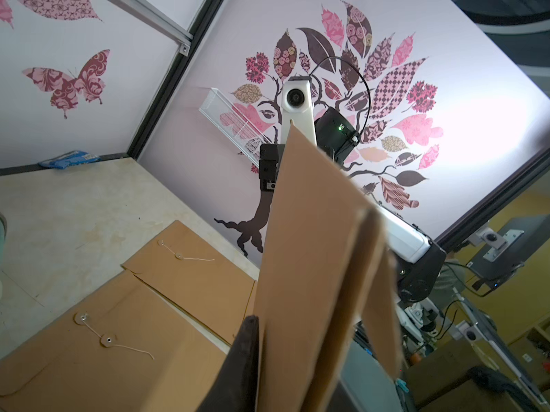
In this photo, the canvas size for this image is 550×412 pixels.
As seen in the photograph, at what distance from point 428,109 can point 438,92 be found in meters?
0.05

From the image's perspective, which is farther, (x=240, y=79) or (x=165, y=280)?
(x=240, y=79)

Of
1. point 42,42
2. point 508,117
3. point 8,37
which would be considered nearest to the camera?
point 8,37

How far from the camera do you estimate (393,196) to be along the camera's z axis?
0.77 m

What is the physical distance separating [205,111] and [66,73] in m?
0.36

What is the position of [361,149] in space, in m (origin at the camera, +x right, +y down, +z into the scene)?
(0.282, -0.172, 0.741)

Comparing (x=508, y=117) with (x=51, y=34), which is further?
(x=508, y=117)

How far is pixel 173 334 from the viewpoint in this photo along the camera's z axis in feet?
1.56

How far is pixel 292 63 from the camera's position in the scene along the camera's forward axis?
703 millimetres

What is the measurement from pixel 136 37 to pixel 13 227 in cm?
48.1

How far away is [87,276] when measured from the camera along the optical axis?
1.467 ft

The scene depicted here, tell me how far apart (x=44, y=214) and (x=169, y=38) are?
1.764ft

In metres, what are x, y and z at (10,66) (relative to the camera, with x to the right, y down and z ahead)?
(-0.476, -0.234, 0.407)

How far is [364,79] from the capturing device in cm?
67.4

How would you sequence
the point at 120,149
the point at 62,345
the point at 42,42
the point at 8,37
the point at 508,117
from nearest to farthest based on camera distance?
the point at 62,345 → the point at 8,37 → the point at 42,42 → the point at 508,117 → the point at 120,149

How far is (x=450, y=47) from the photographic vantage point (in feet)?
2.05

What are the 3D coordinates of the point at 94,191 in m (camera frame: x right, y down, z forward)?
(-0.467, -0.037, 0.595)

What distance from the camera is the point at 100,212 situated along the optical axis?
1.848ft

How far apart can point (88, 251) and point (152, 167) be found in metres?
0.45

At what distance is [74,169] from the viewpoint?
0.60 metres

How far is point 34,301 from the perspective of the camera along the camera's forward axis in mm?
370

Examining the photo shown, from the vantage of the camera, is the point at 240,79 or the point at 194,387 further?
the point at 240,79

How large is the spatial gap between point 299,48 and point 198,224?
2.015ft
